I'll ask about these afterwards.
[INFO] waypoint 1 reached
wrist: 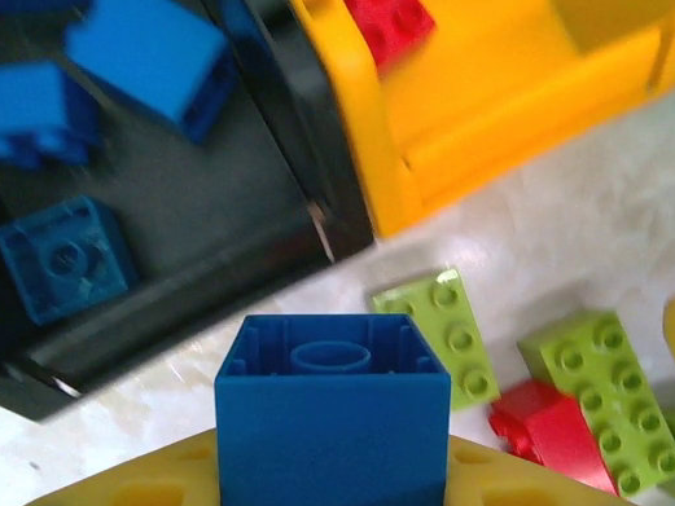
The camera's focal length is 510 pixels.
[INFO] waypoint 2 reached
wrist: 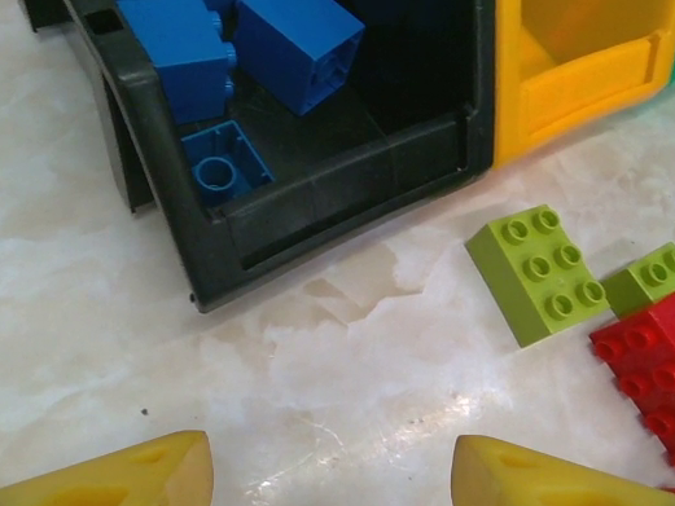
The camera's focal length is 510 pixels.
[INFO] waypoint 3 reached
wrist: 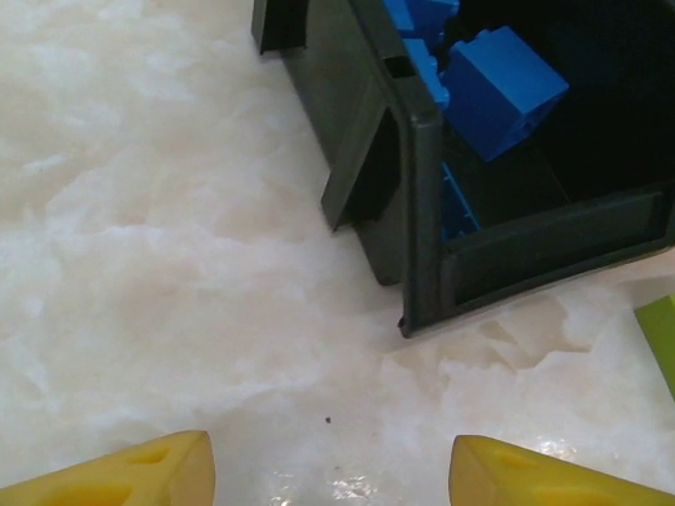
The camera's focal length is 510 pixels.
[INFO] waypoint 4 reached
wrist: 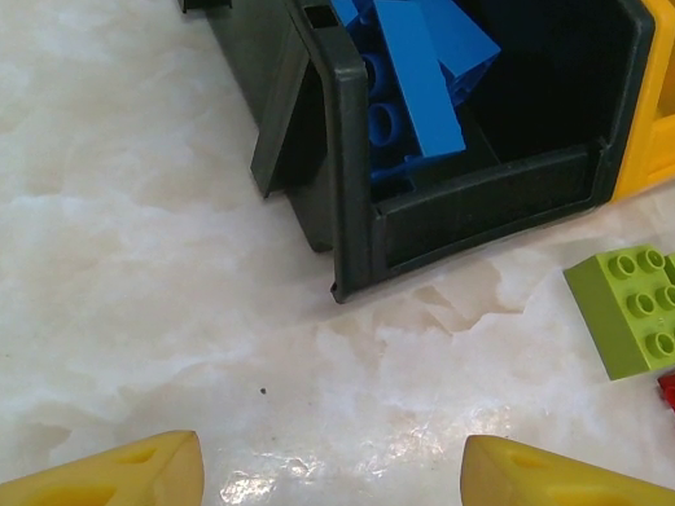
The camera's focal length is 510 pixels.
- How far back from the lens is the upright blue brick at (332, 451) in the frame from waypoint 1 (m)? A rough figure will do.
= 0.07
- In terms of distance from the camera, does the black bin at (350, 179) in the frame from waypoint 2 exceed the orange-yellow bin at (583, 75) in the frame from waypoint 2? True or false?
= false
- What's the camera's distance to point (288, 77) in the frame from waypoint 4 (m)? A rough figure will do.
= 0.14
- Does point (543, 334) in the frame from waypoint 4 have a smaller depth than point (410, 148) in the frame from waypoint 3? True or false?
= false
